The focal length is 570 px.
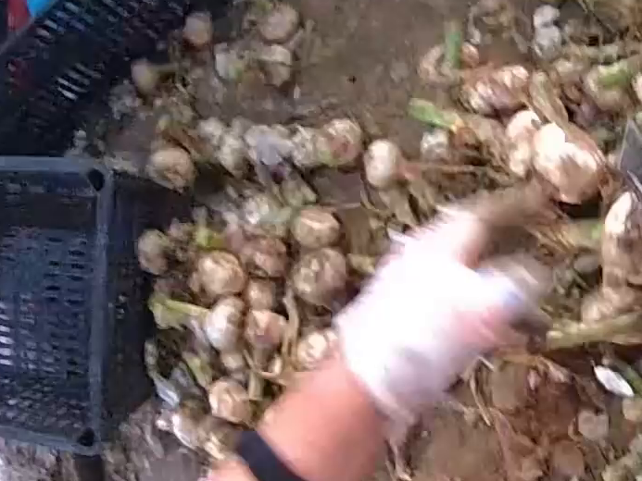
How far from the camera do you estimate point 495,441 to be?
1.721 ft

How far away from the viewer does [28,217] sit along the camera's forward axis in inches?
29.22

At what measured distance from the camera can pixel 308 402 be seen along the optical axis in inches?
11.51

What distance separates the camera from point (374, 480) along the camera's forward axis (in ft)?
1.97

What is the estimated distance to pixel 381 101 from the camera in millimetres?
631

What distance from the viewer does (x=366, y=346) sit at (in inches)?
11.62

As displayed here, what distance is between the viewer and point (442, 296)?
297mm
